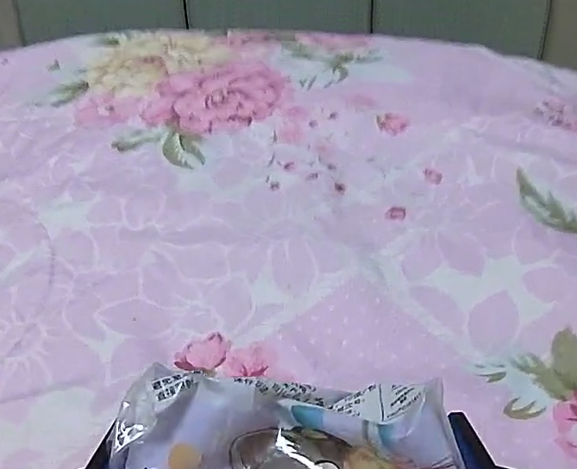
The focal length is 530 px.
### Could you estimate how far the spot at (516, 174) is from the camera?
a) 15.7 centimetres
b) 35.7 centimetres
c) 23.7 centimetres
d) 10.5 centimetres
c)

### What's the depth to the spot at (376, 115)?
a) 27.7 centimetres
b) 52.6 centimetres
a)

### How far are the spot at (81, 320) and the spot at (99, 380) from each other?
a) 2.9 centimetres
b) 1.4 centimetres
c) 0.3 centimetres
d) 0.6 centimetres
a)

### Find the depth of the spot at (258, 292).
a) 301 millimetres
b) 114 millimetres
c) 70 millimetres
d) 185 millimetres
d)

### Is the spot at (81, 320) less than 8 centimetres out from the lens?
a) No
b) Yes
a)

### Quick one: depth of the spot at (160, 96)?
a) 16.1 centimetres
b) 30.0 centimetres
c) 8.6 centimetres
b)

